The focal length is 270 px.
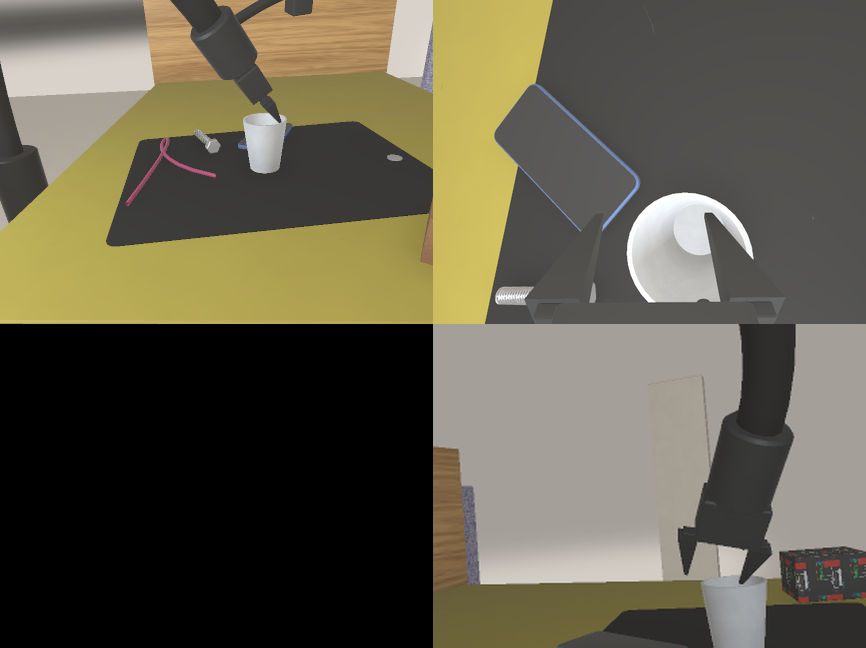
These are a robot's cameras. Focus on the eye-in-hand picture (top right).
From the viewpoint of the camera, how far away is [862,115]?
0.202 metres

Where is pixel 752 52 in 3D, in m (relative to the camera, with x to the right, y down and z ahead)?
(0.088, -0.093, 0.226)

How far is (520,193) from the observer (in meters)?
0.276

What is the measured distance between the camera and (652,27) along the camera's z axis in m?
0.251

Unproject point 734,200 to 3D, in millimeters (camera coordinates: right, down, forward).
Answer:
(72, 32, 222)

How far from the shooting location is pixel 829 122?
0.680ft

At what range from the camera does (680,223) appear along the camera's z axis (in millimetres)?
228

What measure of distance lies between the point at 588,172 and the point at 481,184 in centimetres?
13.2

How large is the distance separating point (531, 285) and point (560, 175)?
114mm

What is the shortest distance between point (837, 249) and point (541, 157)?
10.49 inches

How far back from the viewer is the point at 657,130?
243mm

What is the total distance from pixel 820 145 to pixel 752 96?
66 millimetres

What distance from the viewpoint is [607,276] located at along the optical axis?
0.246m

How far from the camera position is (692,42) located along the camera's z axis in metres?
0.240

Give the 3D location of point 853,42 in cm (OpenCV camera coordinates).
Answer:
(16.0, -9.4, 20.6)

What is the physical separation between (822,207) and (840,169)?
32mm

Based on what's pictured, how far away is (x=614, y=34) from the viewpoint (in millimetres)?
260
